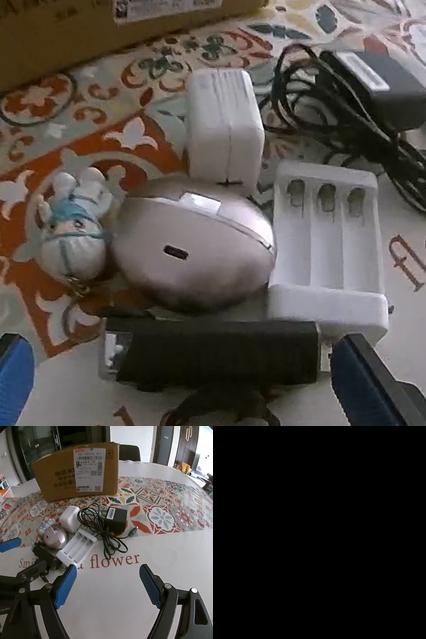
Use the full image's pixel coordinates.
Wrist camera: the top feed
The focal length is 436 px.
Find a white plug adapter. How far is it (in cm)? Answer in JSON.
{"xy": [224, 122], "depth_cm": 15.9}
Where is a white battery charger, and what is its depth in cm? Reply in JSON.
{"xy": [329, 253], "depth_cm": 17.0}
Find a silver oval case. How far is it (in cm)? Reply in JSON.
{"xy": [195, 249], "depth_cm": 14.9}
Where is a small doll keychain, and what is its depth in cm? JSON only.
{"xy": [74, 231], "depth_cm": 15.7}
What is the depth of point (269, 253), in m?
0.155
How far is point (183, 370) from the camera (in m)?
0.129
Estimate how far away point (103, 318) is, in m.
0.166
